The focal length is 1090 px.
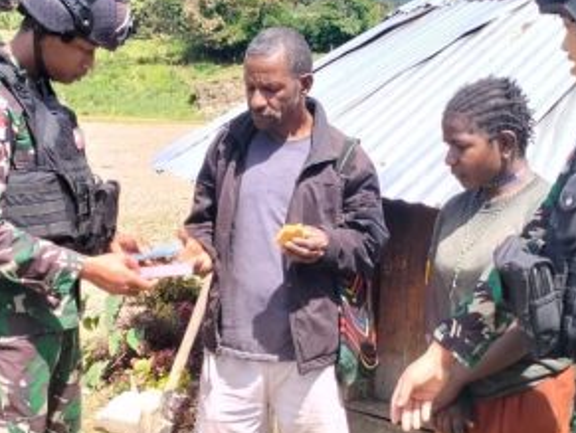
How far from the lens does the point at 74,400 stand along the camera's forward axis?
11.8ft

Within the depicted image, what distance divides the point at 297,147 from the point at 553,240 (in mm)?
1424

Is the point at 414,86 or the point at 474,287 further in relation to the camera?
the point at 414,86

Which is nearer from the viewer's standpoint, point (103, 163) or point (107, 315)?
point (107, 315)

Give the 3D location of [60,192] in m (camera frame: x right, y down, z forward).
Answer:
(-0.70, -0.07, 3.32)

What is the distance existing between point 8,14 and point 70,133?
59485mm

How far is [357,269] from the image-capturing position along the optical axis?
12.2 feet

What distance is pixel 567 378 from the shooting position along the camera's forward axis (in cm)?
330

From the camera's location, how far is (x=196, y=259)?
3786mm

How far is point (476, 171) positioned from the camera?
3.40 m

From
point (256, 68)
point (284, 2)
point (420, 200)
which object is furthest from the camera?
point (284, 2)

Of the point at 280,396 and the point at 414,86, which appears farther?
the point at 414,86

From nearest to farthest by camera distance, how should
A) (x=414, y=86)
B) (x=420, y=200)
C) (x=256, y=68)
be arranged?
(x=256, y=68) < (x=420, y=200) < (x=414, y=86)

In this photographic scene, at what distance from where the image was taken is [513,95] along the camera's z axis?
338cm

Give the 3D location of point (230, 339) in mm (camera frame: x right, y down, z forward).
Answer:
(-199, 425, 3733)

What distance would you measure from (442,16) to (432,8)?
17.8 inches

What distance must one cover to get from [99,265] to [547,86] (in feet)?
9.81

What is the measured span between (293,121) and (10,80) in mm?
1012

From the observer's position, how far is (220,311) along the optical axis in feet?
12.4

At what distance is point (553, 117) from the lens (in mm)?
5170

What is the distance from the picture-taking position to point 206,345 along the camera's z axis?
3789 mm

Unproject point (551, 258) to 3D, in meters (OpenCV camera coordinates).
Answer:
(0.60, 0.10, 2.54)

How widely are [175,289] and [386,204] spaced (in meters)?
1.63
